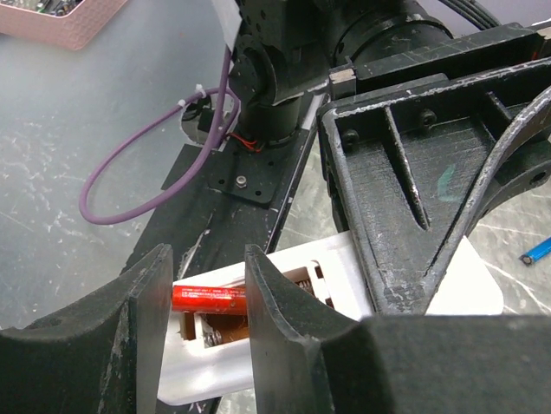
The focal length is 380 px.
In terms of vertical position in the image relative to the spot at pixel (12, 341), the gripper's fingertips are further up.
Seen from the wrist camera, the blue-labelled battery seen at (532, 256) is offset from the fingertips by 287 mm right.
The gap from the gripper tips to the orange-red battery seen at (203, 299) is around 18 mm.
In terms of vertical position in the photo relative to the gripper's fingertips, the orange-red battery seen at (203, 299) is further down.
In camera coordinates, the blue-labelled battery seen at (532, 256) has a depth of 337 mm.
